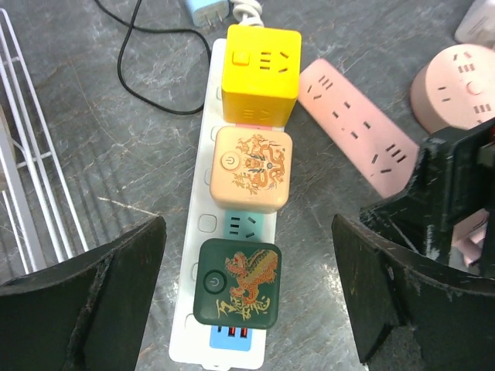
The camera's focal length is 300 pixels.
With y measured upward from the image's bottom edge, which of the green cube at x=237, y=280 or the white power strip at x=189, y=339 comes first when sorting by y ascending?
the white power strip
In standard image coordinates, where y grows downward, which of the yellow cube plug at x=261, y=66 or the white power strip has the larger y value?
the white power strip
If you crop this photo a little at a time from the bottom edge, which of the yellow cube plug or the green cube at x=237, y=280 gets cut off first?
the green cube
